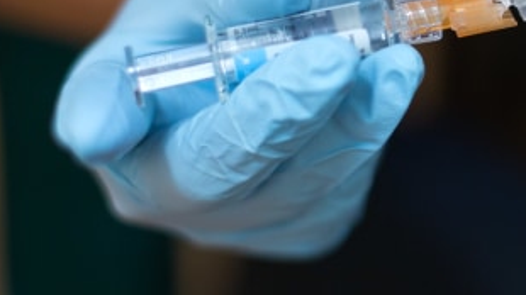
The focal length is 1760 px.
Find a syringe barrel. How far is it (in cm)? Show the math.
Pixel: (280, 36)
Edge pixels: (131, 77), (440, 9)
Apparent size = √((440 - 131)² + (77 - 9)²) = 316 px
Physical size ≈ 6.0 cm
Distance from the camera = focal length × physical size / apparent size = 1760 × 6.0 / 316 = 33.4 cm
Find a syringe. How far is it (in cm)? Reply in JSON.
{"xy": [370, 16], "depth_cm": 33.3}
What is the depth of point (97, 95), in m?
0.329
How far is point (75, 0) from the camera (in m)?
0.441
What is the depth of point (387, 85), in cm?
32.0
